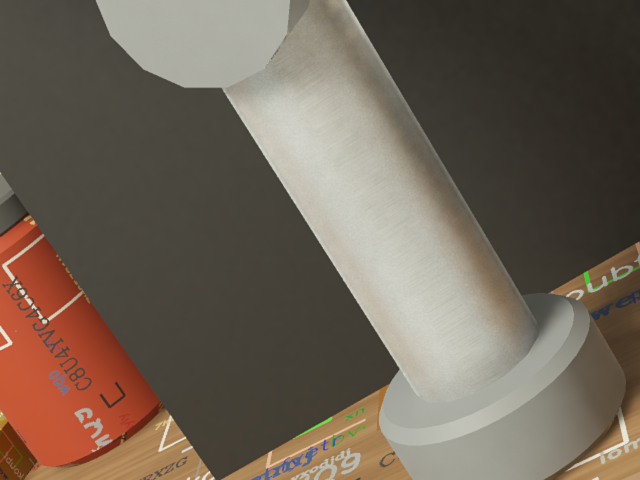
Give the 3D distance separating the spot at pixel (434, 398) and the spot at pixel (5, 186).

Approximately 0.305 metres

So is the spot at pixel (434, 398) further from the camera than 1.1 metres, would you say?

No

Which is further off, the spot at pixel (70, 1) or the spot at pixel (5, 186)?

The spot at pixel (5, 186)

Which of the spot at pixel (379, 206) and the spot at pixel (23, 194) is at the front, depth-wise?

The spot at pixel (379, 206)

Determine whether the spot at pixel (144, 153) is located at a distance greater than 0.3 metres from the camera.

Yes

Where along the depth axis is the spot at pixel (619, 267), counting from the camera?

Approximately 0.614 metres

